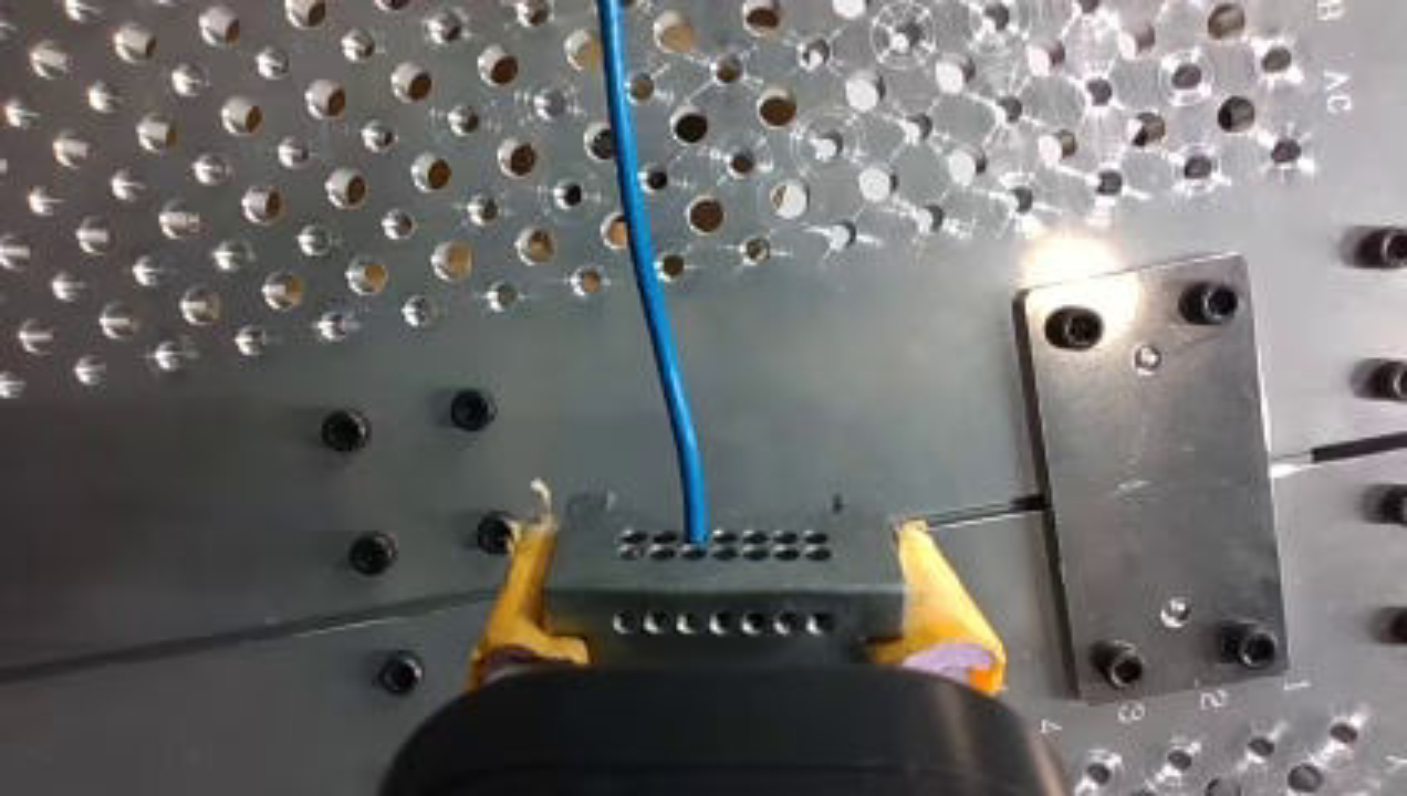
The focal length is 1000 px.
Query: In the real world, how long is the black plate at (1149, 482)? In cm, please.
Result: 9.9 cm
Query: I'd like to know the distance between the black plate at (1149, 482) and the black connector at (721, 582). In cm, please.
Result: 15.6 cm
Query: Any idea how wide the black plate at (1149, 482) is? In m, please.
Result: 0.049 m
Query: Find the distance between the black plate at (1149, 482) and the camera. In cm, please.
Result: 23.1 cm
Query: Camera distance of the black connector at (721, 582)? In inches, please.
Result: 4.4 in
